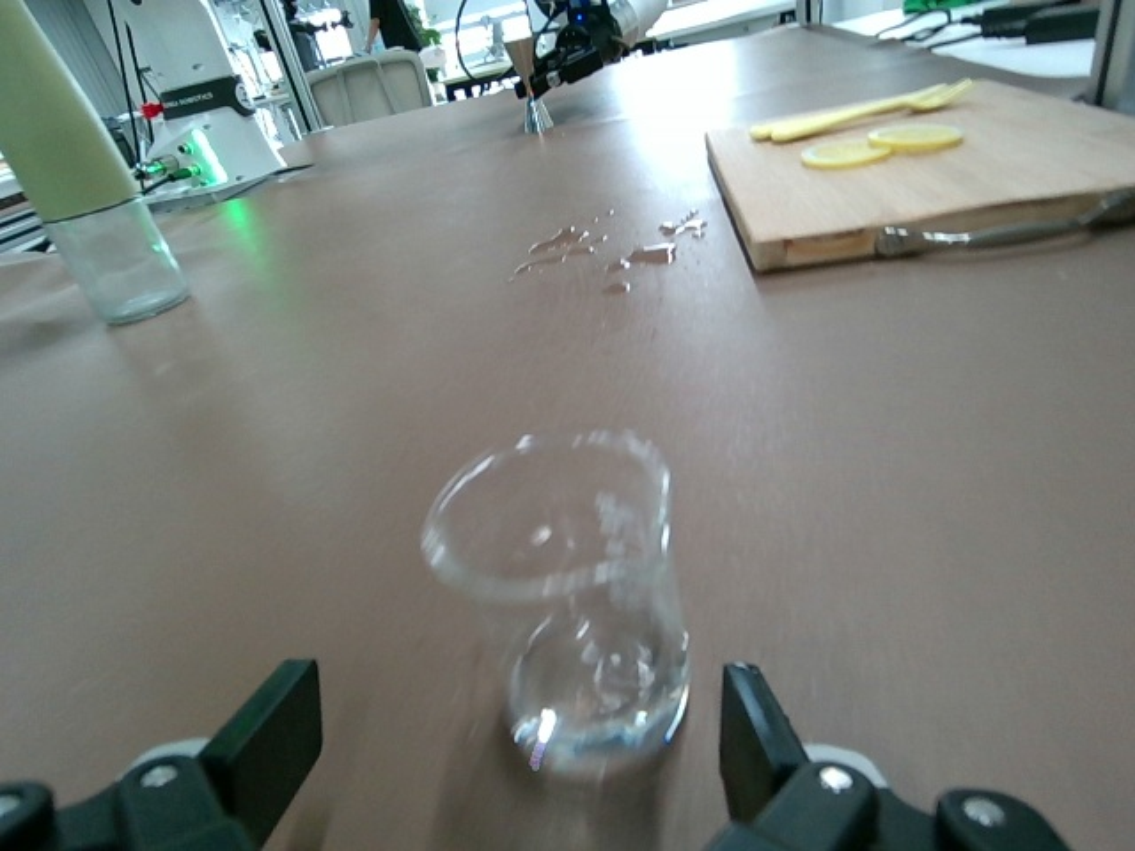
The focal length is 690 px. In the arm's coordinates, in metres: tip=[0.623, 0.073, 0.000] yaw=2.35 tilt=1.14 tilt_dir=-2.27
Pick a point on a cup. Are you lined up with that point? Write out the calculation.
Cup: at (550, 530)
Going straight down, the gripper lands at: (534, 698)
Offset right in the image: about 0.004 m
Offset up in the image: about 0.062 m
Image right, in the arm's axes = (cos(yaw), sin(yaw)) = (cos(2.35), sin(2.35)) = (-0.703, 0.711)
Image up, in the arm's axes = (-sin(yaw), cos(yaw)) = (-0.711, -0.703)
Move = offset right * image right + offset up * image up = 0.004 * (-0.703, 0.711) + 0.062 * (-0.711, -0.703) = (-0.047, -0.041) m
Goal = tip + move = (0.623, 0.073) + (-0.047, -0.041) = (0.576, 0.032) m
Length of the move = sqrt((-0.047)^2 + (-0.041)^2) = 0.062 m
Lined up (within 0.02 m)? 0.062 >= 0.02, so no
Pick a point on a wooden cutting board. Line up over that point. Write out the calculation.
Wooden cutting board: at (1038, 158)
Going straight down, the gripper lands at: (534, 698)
Offset right in the image: about 0.286 m
Offset up in the image: about 0.292 m
Image right, in the arm's axes = (cos(yaw), sin(yaw)) = (cos(2.35), sin(2.35)) = (-0.703, 0.711)
Image up, in the arm's axes = (-sin(yaw), cos(yaw)) = (-0.711, -0.703)
Move = offset right * image right + offset up * image up = 0.286 * (-0.703, 0.711) + 0.292 * (-0.711, -0.703) = (-0.409, -0.002) m
Goal = tip + move = (0.623, 0.073) + (-0.409, -0.002) = (0.214, 0.071) m
Length of the move = sqrt((-0.409)^2 + (-0.002)^2) = 0.409 m
Lined up before moving (within 0.02 m)? 0.409 >= 0.02, so no
